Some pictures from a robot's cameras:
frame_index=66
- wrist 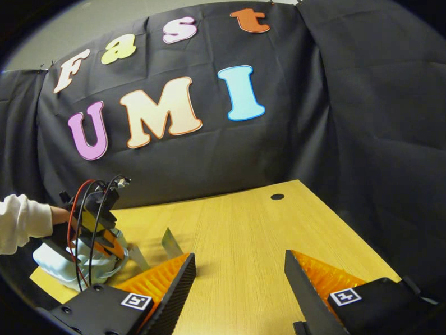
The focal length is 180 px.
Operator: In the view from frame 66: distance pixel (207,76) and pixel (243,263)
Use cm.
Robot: 84.7
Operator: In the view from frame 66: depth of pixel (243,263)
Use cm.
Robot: 36.9
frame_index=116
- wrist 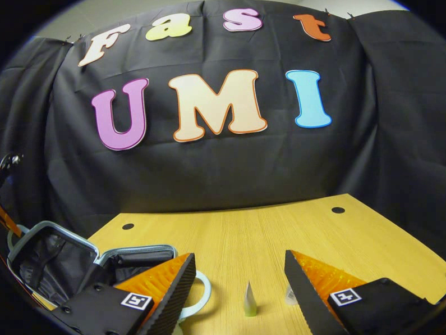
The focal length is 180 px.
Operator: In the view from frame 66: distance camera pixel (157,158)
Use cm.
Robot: 80.1
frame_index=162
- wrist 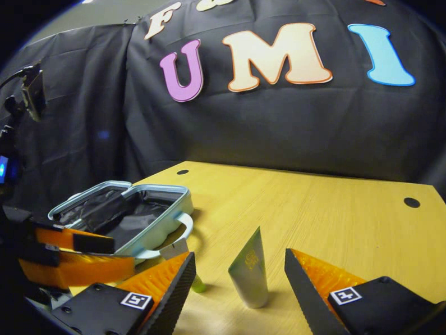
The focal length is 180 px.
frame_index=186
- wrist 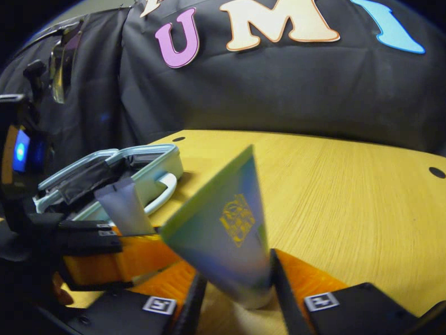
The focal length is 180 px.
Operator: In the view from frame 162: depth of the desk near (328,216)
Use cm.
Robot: 33.7
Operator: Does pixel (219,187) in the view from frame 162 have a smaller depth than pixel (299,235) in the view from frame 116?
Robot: No
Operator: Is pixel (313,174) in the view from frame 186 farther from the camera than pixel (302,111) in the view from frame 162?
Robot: No
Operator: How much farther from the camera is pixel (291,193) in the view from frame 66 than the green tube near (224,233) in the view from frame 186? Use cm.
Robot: 62.1
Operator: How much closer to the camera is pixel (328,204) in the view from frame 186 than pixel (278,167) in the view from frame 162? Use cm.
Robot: 43.1
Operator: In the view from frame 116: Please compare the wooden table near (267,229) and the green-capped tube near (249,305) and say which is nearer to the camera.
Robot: green-capped tube
